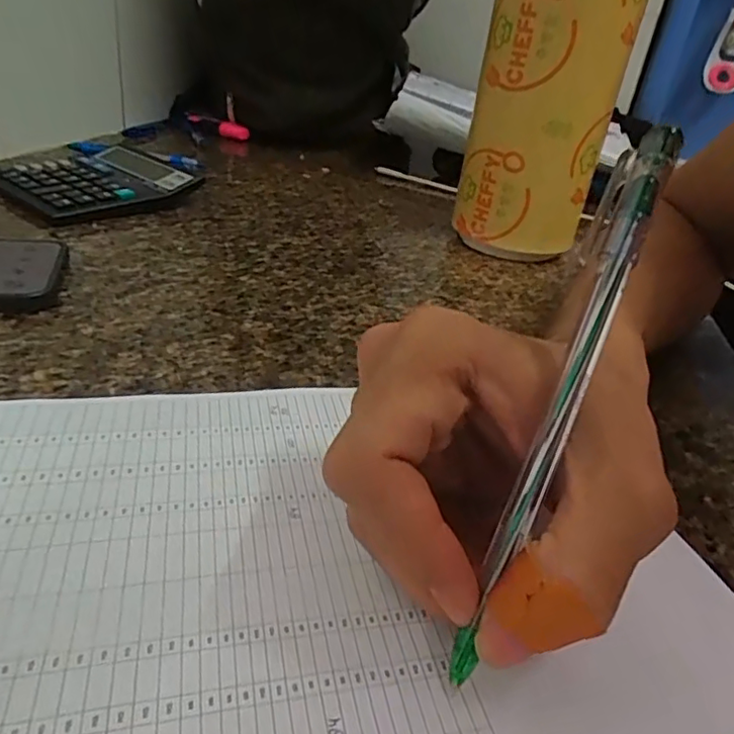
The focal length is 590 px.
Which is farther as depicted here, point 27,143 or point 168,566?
point 27,143

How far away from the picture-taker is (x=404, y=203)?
58.9 centimetres

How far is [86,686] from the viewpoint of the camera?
13.5cm

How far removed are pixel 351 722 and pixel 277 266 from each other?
1.017 feet

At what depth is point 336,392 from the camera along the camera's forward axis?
254mm

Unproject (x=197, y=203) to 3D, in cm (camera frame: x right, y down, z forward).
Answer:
(-14.1, -13.6, 48.9)

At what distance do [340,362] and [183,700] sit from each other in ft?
0.610

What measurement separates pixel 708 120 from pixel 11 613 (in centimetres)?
93.1

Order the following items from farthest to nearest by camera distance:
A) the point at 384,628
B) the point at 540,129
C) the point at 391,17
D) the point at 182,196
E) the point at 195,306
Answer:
1. the point at 391,17
2. the point at 182,196
3. the point at 540,129
4. the point at 195,306
5. the point at 384,628

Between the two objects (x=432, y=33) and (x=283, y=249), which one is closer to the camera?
(x=283, y=249)

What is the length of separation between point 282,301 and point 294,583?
0.212m

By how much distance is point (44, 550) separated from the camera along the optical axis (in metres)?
0.165

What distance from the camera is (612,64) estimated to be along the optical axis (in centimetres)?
40.4

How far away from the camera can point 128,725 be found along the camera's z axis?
0.424 ft

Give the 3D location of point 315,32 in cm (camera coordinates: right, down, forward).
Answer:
(-6.1, -40.2, 70.5)

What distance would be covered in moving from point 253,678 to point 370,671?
0.095 feet

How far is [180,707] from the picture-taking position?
134 mm

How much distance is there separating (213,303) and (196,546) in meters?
0.191

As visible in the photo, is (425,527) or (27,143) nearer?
(425,527)

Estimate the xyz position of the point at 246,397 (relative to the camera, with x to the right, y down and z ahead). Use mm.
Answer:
(-50, 13, 242)

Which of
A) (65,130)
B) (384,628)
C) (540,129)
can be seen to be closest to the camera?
(384,628)

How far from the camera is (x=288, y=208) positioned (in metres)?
0.523

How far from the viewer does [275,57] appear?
748 mm
